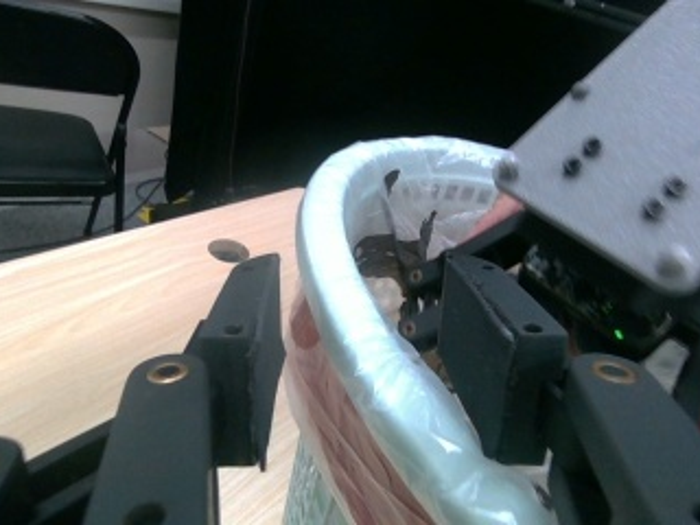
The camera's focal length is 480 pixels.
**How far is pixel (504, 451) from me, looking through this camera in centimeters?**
7.9 centimetres

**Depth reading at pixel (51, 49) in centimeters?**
85.2 centimetres

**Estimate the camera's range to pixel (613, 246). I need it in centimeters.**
12.7 centimetres

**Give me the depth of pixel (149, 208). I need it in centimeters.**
175.0 centimetres

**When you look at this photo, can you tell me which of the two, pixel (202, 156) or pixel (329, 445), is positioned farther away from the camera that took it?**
pixel (202, 156)

